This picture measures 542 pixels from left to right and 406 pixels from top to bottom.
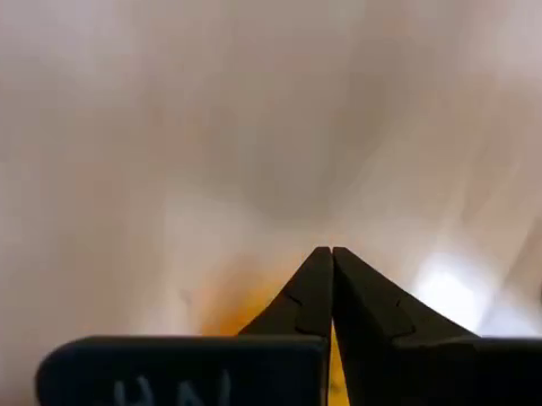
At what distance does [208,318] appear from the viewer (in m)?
0.127

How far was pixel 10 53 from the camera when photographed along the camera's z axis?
0.081 m

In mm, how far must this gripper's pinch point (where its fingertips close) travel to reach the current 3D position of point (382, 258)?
33

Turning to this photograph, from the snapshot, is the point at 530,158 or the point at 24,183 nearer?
the point at 24,183

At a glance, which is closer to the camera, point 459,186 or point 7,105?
point 7,105

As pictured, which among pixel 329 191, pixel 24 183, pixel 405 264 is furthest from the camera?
pixel 405 264

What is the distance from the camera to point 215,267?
118 mm

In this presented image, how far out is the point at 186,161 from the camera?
10.0 cm

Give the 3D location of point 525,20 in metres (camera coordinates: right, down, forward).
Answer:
(0.074, -0.053, 0.101)

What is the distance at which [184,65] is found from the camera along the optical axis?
0.291ft

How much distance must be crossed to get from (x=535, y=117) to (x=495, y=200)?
32mm

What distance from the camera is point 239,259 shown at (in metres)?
0.119

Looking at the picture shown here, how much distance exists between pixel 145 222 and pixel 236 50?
5.3 cm

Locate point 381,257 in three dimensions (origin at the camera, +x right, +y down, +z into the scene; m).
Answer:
(0.040, 0.020, 0.132)

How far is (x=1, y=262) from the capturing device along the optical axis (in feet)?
0.334

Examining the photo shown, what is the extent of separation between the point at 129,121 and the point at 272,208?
46 mm

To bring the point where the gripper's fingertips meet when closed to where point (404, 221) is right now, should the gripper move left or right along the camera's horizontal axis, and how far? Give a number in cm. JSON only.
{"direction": "right", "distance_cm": 3.0}

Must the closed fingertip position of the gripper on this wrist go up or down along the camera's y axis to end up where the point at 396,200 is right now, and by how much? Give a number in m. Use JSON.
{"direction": "up", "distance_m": 0.021}

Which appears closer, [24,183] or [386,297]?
[386,297]

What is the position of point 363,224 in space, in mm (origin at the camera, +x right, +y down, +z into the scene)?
(31, 8, 123)

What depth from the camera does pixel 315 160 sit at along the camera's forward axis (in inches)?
4.25

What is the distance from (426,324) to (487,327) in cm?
13.9

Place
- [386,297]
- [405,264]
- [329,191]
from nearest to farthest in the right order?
[386,297]
[329,191]
[405,264]

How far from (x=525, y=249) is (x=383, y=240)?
72mm

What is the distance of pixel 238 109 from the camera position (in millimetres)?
96

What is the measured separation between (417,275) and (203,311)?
0.082 m

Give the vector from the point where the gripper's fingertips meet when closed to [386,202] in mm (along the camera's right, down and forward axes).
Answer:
(21, -20, 12)
